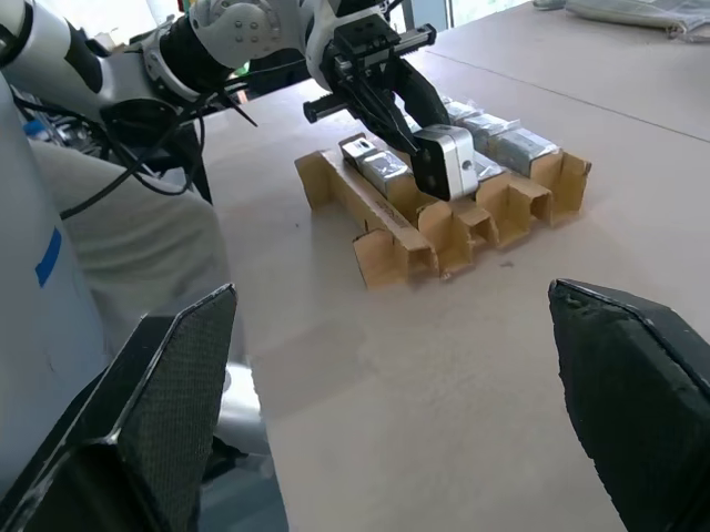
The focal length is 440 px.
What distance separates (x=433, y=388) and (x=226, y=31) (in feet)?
1.010

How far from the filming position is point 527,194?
0.276m

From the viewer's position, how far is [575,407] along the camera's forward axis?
8.9 centimetres

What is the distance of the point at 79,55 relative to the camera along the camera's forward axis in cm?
35.9

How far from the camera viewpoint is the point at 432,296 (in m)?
0.280

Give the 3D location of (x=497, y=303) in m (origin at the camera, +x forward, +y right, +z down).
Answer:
(0.262, 0.087, 0.023)

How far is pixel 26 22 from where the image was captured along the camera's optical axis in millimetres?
321

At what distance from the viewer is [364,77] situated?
28.8 centimetres

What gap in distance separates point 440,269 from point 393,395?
0.089 meters

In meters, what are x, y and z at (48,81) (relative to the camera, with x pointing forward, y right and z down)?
(0.349, -0.243, -0.147)

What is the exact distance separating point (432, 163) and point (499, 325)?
104 mm

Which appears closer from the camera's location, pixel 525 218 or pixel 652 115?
pixel 525 218

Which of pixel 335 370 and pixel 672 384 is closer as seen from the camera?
pixel 672 384

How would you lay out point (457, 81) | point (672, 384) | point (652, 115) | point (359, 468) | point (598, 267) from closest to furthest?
point (672, 384), point (359, 468), point (598, 267), point (652, 115), point (457, 81)

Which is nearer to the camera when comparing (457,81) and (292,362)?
(292,362)

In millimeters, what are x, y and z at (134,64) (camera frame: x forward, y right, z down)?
(381, -189, -175)

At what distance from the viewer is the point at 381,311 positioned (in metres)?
0.281

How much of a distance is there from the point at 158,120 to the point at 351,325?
0.915ft

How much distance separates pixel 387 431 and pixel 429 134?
173mm

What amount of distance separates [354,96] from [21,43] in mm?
251

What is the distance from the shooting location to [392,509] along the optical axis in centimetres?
18.4

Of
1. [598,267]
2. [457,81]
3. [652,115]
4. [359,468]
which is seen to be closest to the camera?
[359,468]

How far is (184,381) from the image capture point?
0.237 ft
